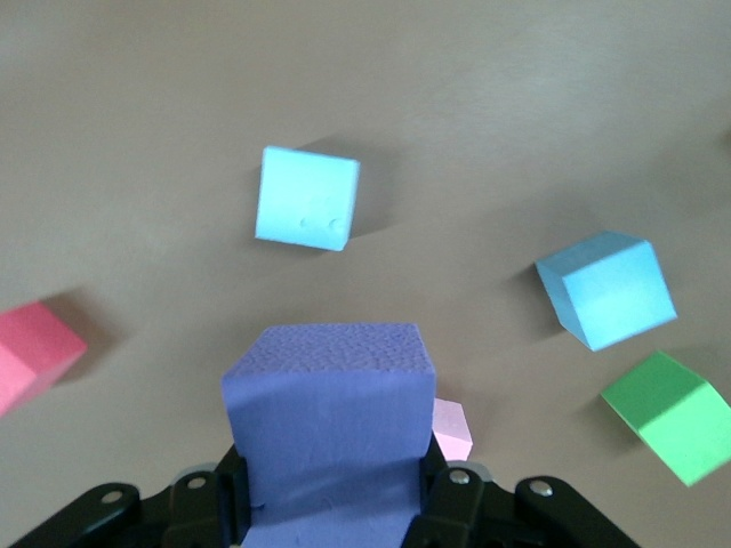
Question: Which side of the green block seen at x=666, y=402 needs a block so the purple block seen at x=328, y=402 can't slide sideways into it, left or right, from the camera's view? Return JSON.
Answer: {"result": "left"}

Question: If this scene were split into depth-ordered layers for compositing, would the layer for the purple block seen at x=328, y=402 sit above the layer for the light blue block seen at x=308, y=188? Return JSON.
Answer: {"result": "yes"}

Question: For the pink block seen at x=39, y=348 to have a larger x coordinate than the green block seen at x=666, y=402, which way must the x-axis increase across the image: left or right? Return JSON.
Answer: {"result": "left"}

Question: If the arm swaps the places of the pink block seen at x=39, y=348 and the light blue block seen at x=308, y=188, which way does the pink block seen at x=39, y=348 travel in the image, left or right? Return JSON.
Answer: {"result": "right"}

Question: After turning the picture upside down, would the purple block seen at x=328, y=402 end up nearer the bottom edge than the light blue block seen at x=308, y=188? Return JSON.
Answer: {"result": "no"}

